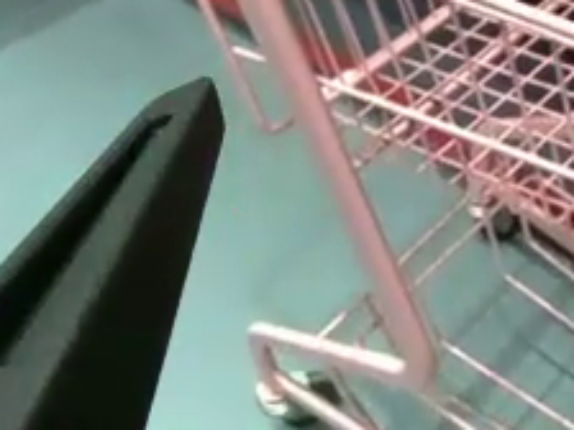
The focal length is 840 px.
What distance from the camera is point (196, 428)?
1.114 metres

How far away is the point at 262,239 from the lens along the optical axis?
1.262 meters

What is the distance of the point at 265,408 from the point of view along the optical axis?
1067mm

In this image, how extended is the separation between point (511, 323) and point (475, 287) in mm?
75

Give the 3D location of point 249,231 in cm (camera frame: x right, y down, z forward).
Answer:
(-4.6, 2.4, 128.0)

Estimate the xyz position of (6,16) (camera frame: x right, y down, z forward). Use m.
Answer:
(-0.557, -0.413, 1.864)

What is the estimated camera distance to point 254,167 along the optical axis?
1.357 meters

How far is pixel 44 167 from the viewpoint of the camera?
1.535 metres

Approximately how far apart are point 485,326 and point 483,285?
63mm

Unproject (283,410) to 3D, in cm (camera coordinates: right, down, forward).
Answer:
(0.3, 23.3, 104.1)

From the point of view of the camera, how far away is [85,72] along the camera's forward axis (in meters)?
1.680

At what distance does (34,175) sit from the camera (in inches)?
60.10

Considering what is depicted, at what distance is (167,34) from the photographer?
5.529 feet

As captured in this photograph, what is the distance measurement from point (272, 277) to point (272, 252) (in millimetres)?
44

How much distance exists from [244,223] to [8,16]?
0.869m

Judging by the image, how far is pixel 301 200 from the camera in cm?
128.3
